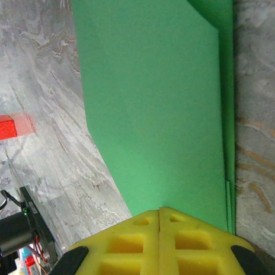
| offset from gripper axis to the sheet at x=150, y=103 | Left 0.003 m; up 0.045 m |
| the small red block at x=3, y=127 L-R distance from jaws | Left 0.249 m |
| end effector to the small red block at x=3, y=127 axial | 0.272 m |
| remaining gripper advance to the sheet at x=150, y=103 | 0.013 m |
